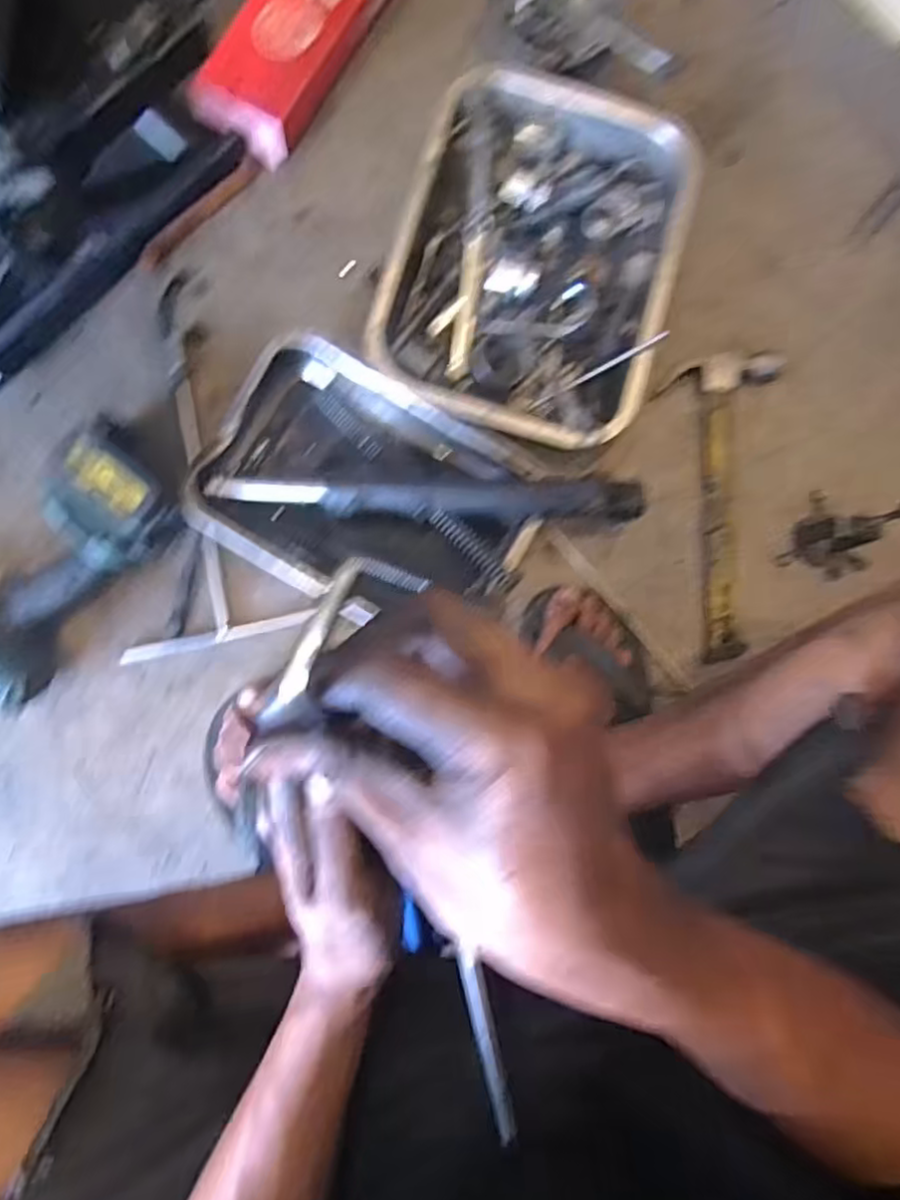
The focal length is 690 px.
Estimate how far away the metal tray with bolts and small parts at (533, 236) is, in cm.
68.9
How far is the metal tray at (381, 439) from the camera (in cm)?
67.1
